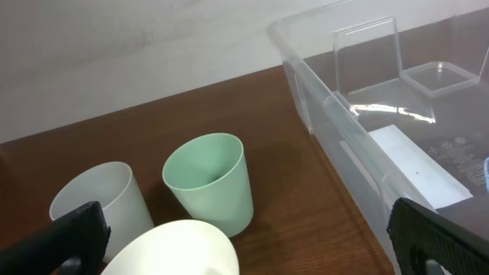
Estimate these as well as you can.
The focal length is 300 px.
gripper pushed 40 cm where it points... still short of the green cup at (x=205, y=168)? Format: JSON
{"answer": false}
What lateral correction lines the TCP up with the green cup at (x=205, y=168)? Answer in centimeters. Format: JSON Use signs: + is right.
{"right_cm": -4.9}
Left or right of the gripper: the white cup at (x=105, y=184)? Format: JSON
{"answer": "left"}
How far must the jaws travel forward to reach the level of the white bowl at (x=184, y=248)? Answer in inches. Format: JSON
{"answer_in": 4.5}
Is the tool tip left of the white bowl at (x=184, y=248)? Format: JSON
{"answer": false}
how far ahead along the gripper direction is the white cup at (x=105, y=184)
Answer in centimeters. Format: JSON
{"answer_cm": 17.8}
